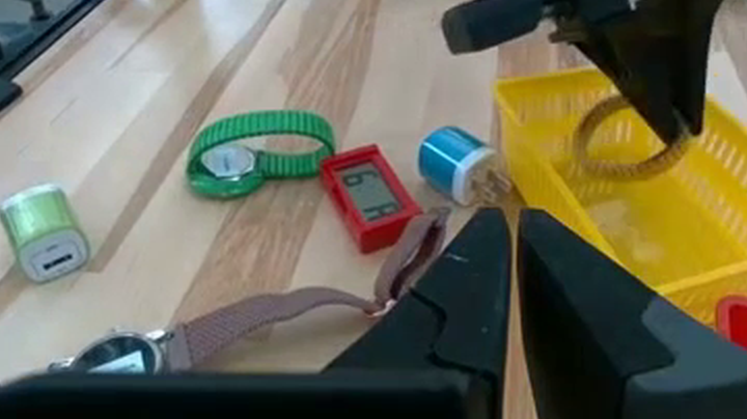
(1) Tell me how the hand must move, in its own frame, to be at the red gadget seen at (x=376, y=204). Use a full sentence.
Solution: It's 49 millimetres left, 108 millimetres down and 217 millimetres forward in the gripper's frame.
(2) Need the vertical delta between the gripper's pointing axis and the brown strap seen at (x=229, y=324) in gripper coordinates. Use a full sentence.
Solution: To bring the jaws onto the brown strap seen at (x=229, y=324) vertically in the wrist view, the gripper should travel 124 millimetres down.
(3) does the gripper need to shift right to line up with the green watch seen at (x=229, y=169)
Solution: Nope
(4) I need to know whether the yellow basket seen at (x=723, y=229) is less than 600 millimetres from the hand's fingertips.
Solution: Yep
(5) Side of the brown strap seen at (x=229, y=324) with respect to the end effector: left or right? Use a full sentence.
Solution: In this image, the brown strap seen at (x=229, y=324) sits on the gripper's left.
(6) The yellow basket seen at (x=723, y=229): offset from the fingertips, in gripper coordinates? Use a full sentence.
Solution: The gripper should go 131 millimetres right, 120 millimetres down and 213 millimetres forward.
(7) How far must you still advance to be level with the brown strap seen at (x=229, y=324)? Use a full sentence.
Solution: For the fingertips to be even with the brown strap seen at (x=229, y=324), the arm must advance 139 millimetres.
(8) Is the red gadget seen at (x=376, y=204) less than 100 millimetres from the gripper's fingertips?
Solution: Nope
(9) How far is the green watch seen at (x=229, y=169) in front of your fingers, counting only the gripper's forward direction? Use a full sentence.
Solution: Looking down the gripper's axis, the fingertips are behind the green watch seen at (x=229, y=169) by 236 millimetres.
